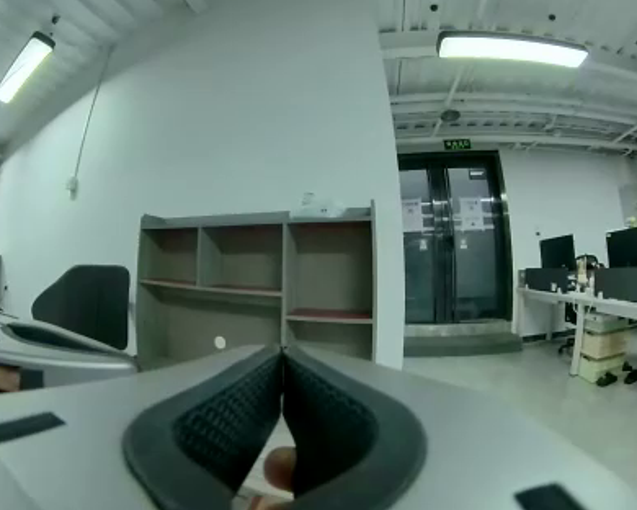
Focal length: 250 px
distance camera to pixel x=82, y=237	110.4 centimeters
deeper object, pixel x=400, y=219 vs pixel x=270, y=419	Pixel x=400, y=219
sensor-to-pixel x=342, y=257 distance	79.6 centimeters
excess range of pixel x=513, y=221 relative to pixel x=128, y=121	189.1 centimeters
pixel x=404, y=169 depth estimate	339.5 centimeters
